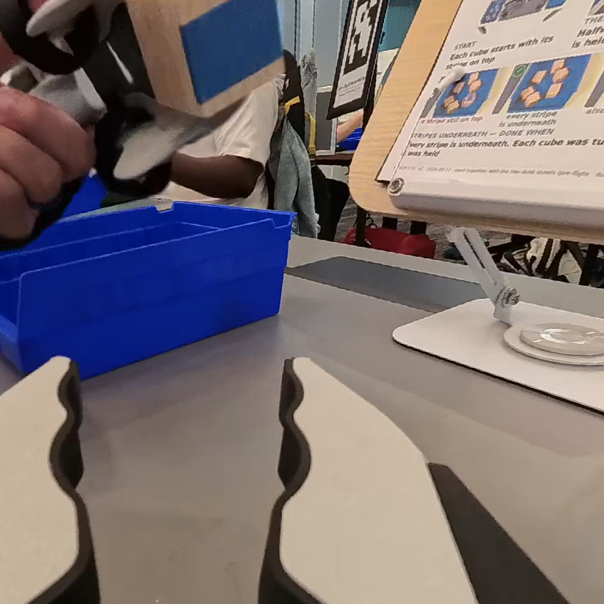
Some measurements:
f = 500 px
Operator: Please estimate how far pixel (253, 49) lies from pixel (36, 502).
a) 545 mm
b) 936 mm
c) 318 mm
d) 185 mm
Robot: d
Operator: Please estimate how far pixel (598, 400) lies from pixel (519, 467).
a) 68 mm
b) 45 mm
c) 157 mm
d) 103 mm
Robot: d
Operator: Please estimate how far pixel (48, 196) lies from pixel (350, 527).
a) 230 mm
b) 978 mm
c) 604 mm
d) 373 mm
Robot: a
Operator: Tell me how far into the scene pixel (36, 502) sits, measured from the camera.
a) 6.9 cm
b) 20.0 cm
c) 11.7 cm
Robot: a
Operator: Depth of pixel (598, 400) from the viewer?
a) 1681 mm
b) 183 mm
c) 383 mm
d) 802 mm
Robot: c
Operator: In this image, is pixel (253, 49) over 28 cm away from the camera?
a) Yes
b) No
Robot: b
